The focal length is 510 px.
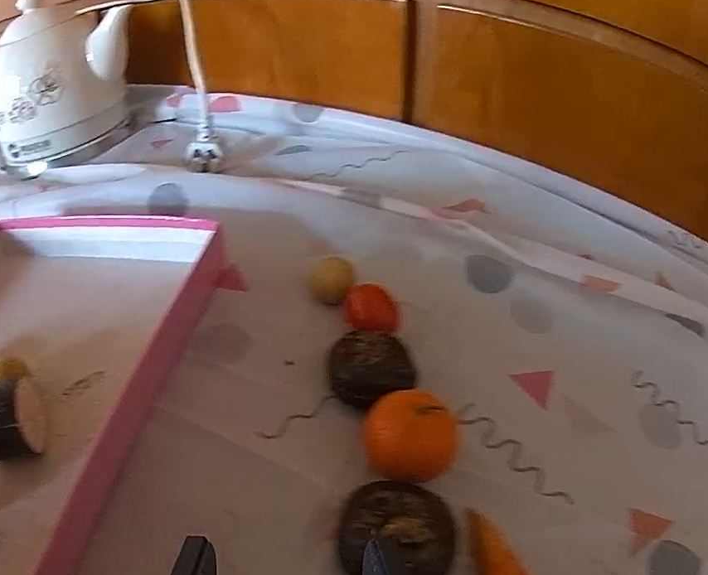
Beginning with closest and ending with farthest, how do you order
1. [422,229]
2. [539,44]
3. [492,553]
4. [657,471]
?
[492,553]
[657,471]
[422,229]
[539,44]

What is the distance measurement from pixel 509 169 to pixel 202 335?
0.273 metres

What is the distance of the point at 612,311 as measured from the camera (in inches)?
11.33

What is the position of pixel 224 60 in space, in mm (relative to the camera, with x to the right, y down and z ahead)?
(-122, -242, 481)

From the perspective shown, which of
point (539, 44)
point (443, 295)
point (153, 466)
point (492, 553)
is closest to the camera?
point (492, 553)

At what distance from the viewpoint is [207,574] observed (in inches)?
3.64

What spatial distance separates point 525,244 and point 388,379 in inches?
6.00

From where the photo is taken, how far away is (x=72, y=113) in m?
0.423

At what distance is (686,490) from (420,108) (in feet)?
1.181

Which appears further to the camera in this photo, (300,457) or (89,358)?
(89,358)

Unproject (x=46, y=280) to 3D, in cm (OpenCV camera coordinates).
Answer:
(-19.6, -1.4, 28.9)

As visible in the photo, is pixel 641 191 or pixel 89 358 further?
pixel 641 191

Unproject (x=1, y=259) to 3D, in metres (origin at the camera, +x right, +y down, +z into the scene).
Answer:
(-0.252, -0.035, 0.309)

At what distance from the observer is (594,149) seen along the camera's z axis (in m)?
0.377

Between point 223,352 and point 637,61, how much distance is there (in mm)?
364

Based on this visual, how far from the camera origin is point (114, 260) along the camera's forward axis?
0.995ft

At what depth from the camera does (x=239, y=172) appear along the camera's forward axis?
406 millimetres

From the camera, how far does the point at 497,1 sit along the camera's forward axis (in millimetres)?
351

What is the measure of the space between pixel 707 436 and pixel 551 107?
0.268 m

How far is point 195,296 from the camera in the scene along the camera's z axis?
25.8 centimetres

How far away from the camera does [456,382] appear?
250mm

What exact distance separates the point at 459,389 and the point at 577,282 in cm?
11.4

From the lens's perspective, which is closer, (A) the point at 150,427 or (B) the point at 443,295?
(A) the point at 150,427
